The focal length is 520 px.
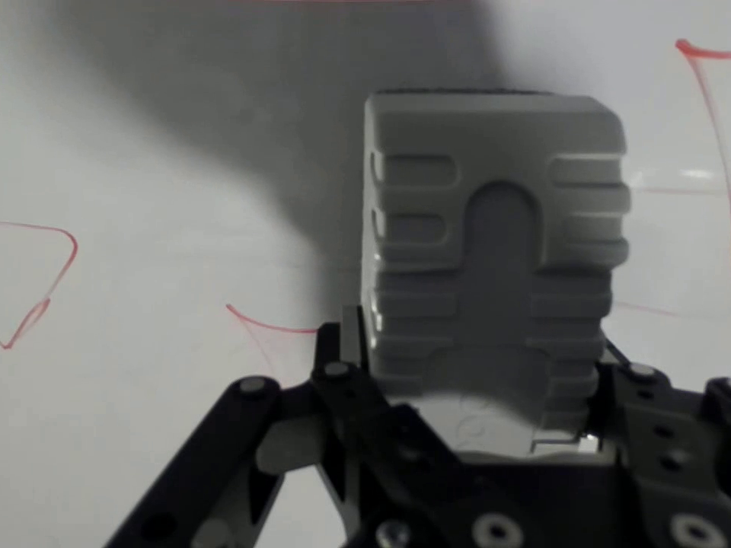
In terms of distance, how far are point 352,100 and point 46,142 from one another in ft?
0.429

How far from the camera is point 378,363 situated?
12.8 centimetres

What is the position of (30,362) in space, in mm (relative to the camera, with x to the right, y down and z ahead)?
(-162, 43, 248)

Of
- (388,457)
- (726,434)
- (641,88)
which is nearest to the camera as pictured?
(388,457)

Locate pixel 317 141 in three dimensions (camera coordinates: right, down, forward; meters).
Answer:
(-0.018, -0.049, 0.192)

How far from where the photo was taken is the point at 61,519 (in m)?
0.276

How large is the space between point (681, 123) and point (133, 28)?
19.5 centimetres

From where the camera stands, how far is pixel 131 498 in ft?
0.861

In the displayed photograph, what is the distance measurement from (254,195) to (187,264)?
1.71 inches

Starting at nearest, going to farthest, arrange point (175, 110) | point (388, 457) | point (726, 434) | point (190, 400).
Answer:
point (388, 457), point (726, 434), point (175, 110), point (190, 400)

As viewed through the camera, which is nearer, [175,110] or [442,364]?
[442,364]

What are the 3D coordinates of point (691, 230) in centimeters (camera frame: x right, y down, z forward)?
(11.0, -1.5, 17.8)

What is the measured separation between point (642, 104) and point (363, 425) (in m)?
0.142

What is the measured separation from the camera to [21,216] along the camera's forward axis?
22.6 centimetres

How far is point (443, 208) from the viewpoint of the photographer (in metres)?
0.118

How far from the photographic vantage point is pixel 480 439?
134 millimetres

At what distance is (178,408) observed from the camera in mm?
239

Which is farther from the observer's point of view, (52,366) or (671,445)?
(52,366)

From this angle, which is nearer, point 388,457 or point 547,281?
point 388,457

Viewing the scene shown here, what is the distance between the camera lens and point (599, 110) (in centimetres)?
11.7

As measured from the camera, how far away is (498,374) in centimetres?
12.8

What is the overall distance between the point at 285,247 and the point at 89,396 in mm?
128

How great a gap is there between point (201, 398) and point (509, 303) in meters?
0.164
